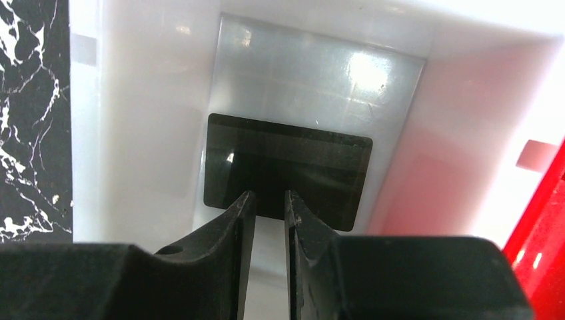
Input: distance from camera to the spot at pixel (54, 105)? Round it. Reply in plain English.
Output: The depth of the spot at pixel (54, 105) is 16 centimetres.
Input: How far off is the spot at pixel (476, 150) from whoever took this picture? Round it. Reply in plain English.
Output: The spot at pixel (476, 150) lies at roughly 14 centimetres from the camera.
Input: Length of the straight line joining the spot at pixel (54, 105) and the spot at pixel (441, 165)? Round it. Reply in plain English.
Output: The segment joining the spot at pixel (54, 105) and the spot at pixel (441, 165) has a length of 21 centimetres.
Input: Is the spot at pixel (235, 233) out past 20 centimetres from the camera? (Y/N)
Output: N.
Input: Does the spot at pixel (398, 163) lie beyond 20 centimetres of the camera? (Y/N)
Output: N.
